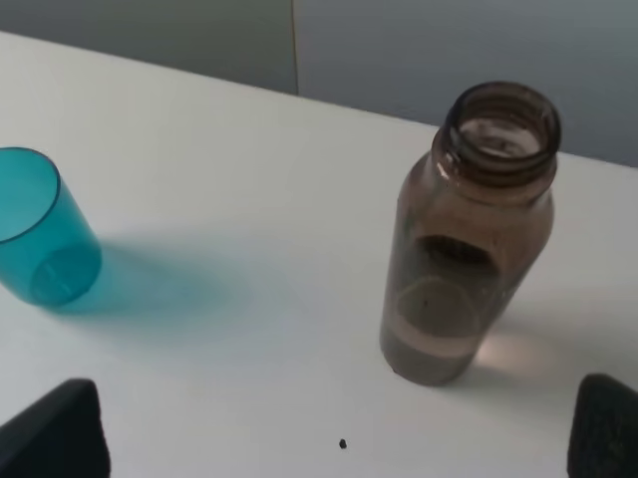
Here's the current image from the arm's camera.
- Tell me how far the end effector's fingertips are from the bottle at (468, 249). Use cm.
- 14.3 cm
